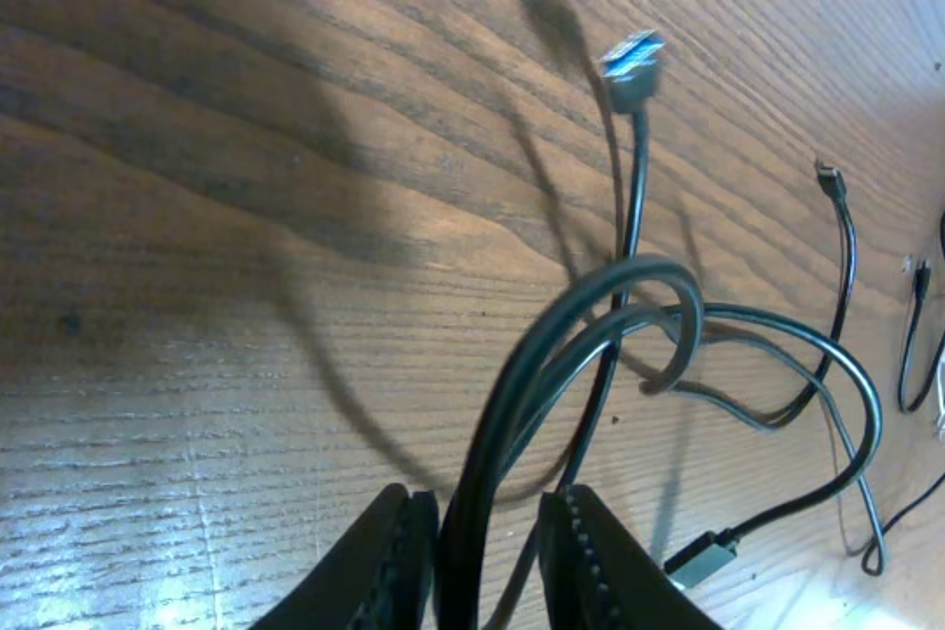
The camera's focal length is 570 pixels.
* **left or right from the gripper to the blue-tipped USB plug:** Right
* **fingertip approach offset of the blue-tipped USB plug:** 14.0 cm
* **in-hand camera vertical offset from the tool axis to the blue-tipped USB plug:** Up 6.5 cm
